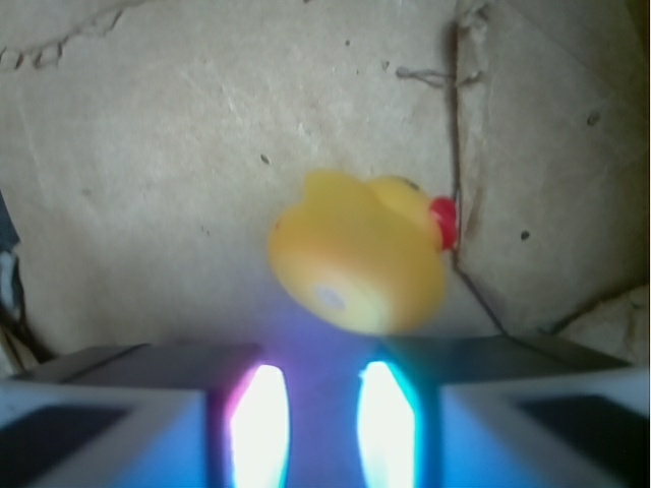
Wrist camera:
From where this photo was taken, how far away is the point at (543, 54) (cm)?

about 7.2 cm

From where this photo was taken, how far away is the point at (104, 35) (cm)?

about 7.2 cm

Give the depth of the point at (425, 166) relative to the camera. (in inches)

about 3.0 in

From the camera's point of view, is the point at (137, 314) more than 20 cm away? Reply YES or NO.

NO

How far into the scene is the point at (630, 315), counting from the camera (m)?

about 0.068 m

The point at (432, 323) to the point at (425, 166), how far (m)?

about 0.037 m

